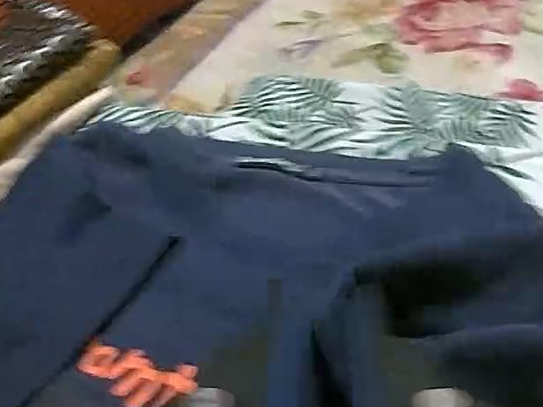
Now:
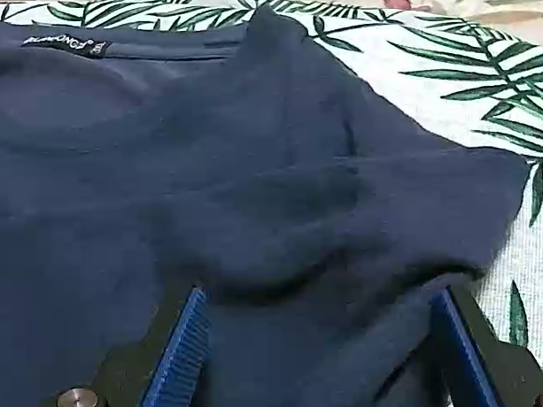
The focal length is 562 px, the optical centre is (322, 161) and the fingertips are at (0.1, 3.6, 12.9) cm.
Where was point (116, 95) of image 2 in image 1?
[336, 216]
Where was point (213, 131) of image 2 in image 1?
[418, 249]
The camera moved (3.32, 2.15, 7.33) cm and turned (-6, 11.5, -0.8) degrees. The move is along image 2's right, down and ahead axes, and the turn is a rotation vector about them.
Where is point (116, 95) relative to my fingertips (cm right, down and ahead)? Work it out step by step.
Match in image 1: (336, 216)
Lens distortion: too large to triangulate
Depth by eye ≈ 19.7 cm
Right of the camera ≈ -7.6 cm
Down from the camera ≈ -2.4 cm
Offset = (right, down, depth) - fingertips = (-7.6, -2.4, 19.7) - (0.1, 3.6, 12.9) = (-7.7, -6.0, 6.8) cm
Is that point where the fingertips would close? no
